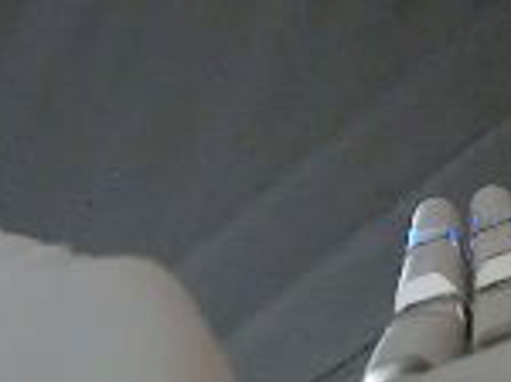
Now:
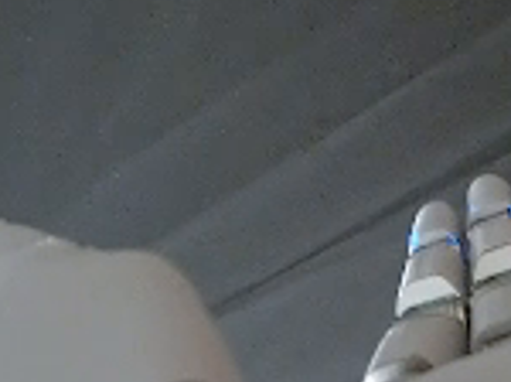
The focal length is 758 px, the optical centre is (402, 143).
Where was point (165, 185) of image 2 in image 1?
[237, 271]
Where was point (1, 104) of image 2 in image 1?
[67, 204]
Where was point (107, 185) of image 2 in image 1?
[179, 276]
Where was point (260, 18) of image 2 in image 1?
[317, 94]
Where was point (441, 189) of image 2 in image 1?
out of view
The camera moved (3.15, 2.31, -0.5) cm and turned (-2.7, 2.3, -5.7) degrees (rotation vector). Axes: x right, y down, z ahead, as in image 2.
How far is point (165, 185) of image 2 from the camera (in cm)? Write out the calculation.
Match in image 1: (237, 271)
Lens distortion: small, but non-square pixels can throw off triangulation
Depth by eye ≈ 70.6 cm
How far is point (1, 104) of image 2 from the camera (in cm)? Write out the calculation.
Match in image 1: (67, 204)
Lens distortion: small, but non-square pixels can throw off triangulation
Depth by eye ≈ 80.2 cm
